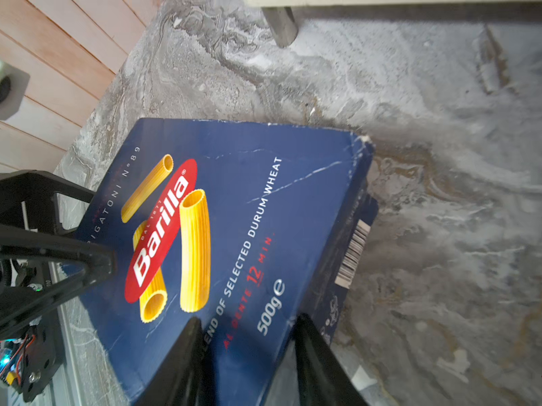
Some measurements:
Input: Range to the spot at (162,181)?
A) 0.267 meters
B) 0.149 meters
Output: B
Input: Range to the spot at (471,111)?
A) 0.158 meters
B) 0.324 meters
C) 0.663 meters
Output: A
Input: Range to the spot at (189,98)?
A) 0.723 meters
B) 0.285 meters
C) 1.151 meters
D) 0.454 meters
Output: B
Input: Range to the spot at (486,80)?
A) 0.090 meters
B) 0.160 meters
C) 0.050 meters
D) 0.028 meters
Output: B
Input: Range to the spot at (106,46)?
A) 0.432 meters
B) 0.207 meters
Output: A
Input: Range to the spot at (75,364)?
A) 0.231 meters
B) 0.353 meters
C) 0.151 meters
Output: A
